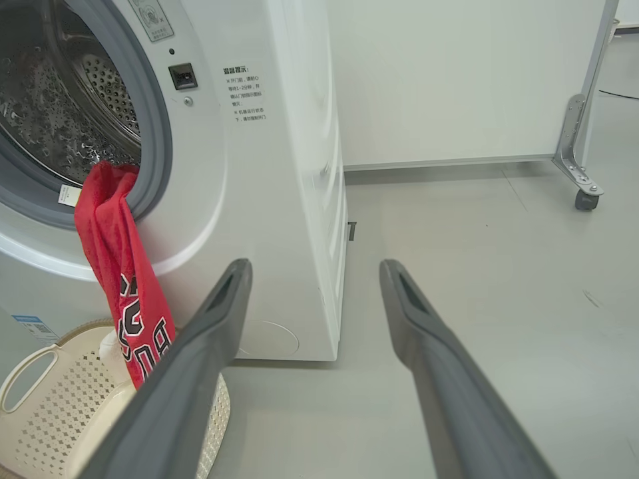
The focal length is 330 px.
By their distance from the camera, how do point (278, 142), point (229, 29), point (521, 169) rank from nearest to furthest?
1. point (229, 29)
2. point (278, 142)
3. point (521, 169)

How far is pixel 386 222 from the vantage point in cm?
86.7

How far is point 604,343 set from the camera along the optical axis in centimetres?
54.1

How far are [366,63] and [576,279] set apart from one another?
659 mm

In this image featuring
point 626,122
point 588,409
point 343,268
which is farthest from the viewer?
point 626,122

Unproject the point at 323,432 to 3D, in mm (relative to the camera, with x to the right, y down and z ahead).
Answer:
(5, 284, 460)

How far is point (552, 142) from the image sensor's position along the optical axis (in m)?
0.89

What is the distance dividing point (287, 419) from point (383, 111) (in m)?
0.76

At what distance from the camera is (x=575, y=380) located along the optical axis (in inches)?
19.47

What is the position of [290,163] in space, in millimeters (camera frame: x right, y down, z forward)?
(-30, -75, 327)

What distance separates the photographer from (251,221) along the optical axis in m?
0.37

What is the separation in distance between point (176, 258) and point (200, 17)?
273 millimetres

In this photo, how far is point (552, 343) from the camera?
0.55m

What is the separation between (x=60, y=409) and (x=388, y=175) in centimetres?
97.9

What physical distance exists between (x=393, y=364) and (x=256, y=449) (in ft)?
0.83

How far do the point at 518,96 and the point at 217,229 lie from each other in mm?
825

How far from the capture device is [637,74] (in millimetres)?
1597

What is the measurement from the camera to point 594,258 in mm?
698

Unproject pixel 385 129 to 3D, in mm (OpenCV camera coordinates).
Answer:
(173, -296, 905)

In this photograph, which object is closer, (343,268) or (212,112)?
(212,112)

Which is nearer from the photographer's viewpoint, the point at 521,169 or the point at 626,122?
the point at 521,169

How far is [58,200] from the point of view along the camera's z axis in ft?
1.40

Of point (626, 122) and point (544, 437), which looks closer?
point (544, 437)
